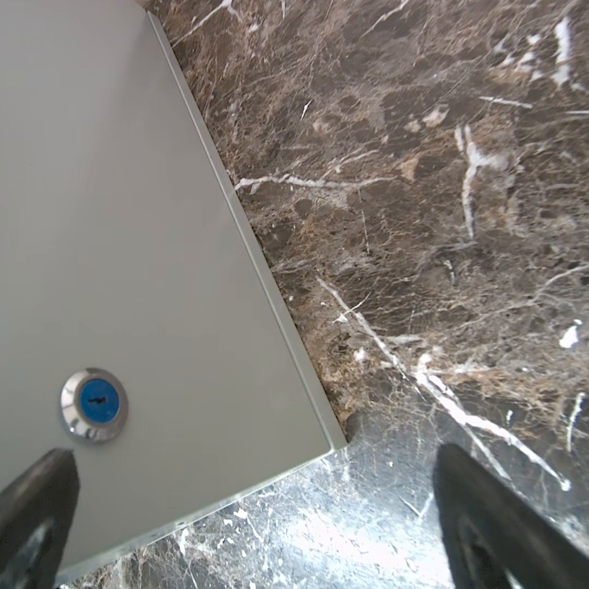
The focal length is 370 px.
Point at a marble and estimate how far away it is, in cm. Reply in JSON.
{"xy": [491, 110], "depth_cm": 23.2}
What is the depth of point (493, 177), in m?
0.224
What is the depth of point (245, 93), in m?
0.375
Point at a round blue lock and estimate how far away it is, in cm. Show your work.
Position in the image: (98, 397)
Opposite edges: (79, 396), (119, 406)
Size in pixels = √((119 − 79)² + (406 − 396)²) = 41 px
True size ≈ 1.5 cm
Depth = focal length × true size / size in pixels = 370 × 1.5 / 41 = 13.5 cm
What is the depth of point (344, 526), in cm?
24.1
